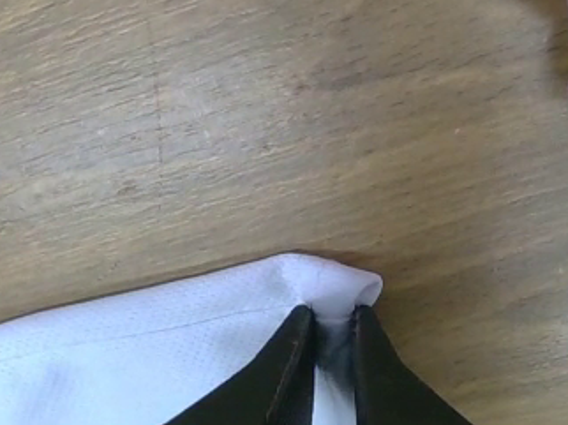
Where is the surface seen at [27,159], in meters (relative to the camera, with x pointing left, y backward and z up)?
(0.056, -0.159, 0.012)

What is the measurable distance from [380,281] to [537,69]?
0.177 ft

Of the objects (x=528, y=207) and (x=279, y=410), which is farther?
(x=528, y=207)

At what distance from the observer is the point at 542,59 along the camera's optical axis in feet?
0.428

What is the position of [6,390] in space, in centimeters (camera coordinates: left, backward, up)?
(6.6, -17.1, -4.2)

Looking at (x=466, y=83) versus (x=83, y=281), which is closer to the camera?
(x=466, y=83)

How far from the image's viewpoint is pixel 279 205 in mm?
149

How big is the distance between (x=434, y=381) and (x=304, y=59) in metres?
0.075

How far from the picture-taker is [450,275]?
0.144m

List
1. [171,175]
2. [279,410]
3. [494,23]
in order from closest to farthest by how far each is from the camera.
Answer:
[279,410] → [494,23] → [171,175]

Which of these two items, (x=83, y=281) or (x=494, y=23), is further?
(x=83, y=281)

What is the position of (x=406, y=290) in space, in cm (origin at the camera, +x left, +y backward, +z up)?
(-2.6, -14.7, -1.7)

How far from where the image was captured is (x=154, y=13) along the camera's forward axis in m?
0.145

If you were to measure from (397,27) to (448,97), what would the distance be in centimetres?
1.7

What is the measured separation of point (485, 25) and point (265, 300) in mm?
73

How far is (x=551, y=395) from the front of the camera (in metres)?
0.146

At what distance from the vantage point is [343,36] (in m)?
0.138

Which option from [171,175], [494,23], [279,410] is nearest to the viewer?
[279,410]

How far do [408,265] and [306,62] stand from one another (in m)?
0.047

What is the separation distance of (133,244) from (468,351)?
0.255 ft

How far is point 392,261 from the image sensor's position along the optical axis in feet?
0.480

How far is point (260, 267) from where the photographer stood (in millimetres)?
152

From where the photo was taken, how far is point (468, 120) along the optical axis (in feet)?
0.447
